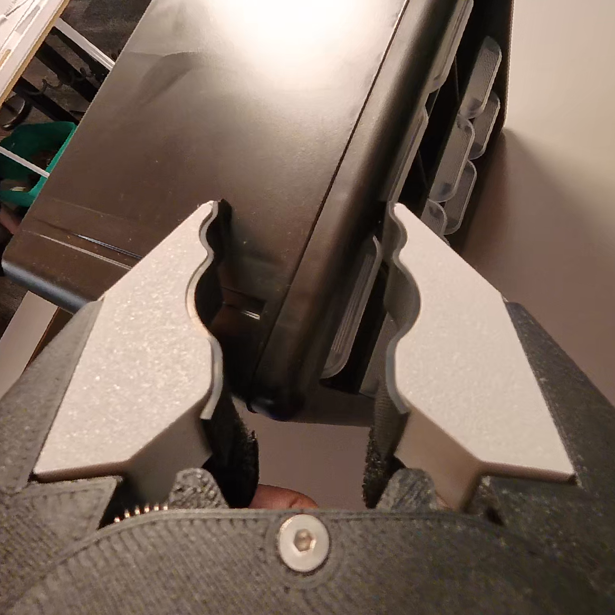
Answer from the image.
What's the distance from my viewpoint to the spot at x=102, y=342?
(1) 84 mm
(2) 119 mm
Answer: 1
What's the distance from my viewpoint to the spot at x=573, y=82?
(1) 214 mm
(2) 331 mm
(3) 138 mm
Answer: 2
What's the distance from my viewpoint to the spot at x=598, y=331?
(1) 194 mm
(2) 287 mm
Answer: 2
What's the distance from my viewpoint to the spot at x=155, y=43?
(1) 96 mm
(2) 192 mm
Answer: 2
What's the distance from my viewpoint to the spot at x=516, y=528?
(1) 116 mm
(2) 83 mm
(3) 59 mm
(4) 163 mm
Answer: 3
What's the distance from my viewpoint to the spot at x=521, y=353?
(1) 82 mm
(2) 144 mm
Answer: 1
